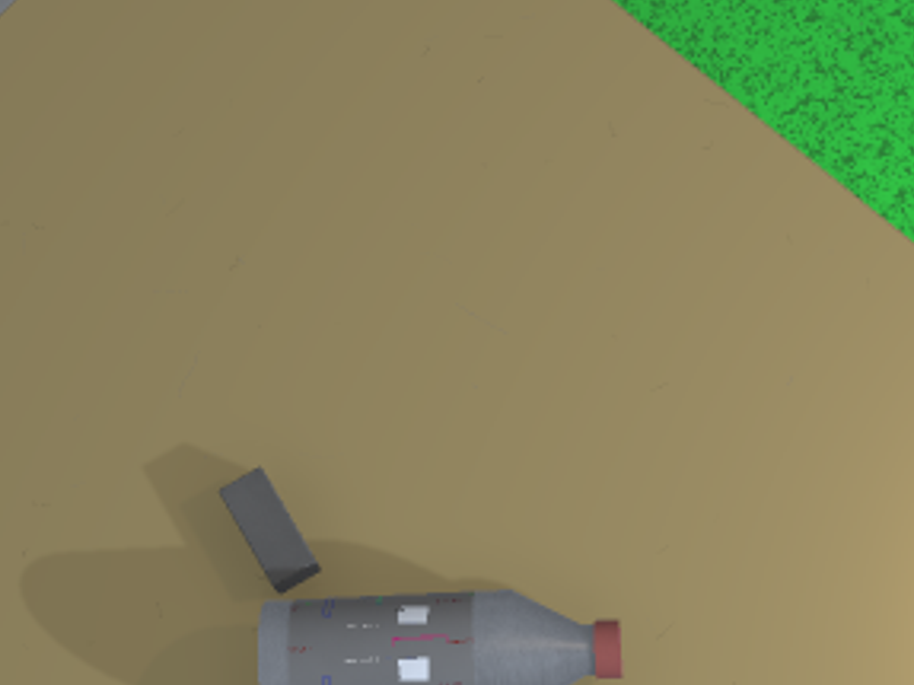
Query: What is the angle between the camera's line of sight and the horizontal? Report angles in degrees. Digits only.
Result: 71
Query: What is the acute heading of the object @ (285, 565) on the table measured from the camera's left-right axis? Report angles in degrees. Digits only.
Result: 60
